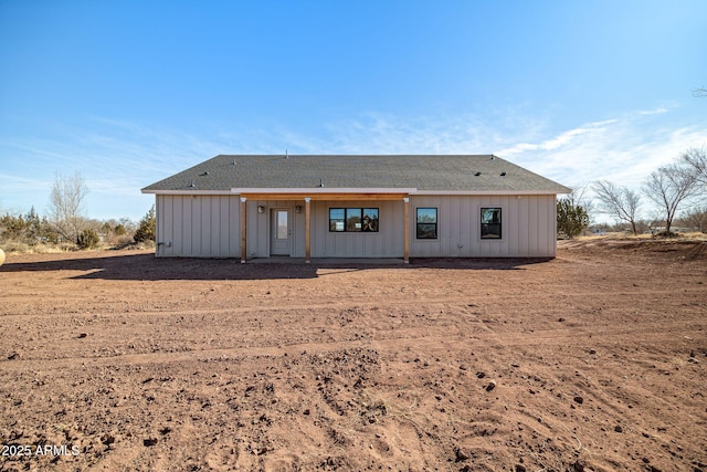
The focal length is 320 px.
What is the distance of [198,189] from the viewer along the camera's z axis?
41.3 ft

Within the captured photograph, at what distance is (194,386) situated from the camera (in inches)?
114

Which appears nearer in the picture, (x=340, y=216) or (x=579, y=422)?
(x=579, y=422)

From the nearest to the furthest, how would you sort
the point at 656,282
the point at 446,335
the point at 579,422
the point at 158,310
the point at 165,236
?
1. the point at 579,422
2. the point at 446,335
3. the point at 158,310
4. the point at 656,282
5. the point at 165,236

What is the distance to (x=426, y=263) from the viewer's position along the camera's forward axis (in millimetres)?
11578

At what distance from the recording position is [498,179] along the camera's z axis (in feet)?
44.6

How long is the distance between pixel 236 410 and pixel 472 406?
6.11 feet

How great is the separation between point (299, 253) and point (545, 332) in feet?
32.7

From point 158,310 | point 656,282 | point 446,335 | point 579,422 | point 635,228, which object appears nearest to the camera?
point 579,422

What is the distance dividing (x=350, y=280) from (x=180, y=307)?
400 centimetres

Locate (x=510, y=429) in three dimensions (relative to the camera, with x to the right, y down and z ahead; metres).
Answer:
(1.12, 1.37, 2.31)

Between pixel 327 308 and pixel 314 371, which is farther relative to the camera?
pixel 327 308

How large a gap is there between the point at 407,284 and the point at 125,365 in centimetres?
568

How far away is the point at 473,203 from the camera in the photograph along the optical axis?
512 inches

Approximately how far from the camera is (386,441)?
2176mm

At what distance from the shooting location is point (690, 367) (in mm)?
3291

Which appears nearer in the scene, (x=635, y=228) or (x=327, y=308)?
(x=327, y=308)

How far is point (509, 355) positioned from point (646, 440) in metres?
1.41

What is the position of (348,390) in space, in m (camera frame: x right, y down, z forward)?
(-0.04, 1.35, 2.84)

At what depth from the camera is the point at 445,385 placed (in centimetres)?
293

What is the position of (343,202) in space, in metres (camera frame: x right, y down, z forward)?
(-0.42, -1.32, 12.97)

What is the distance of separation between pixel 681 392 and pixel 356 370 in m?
2.84

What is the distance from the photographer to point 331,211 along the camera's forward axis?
514 inches
